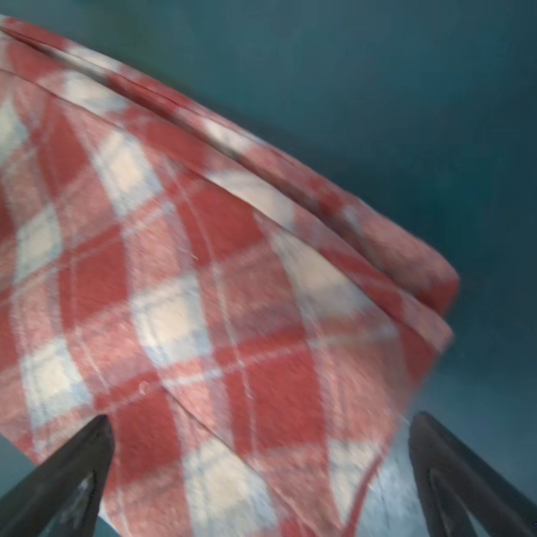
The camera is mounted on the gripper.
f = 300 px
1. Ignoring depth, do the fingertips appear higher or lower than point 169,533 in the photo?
higher
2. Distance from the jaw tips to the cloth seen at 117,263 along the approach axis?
9.8 cm
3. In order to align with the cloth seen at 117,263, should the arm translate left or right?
left
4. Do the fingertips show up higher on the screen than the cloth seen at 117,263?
no
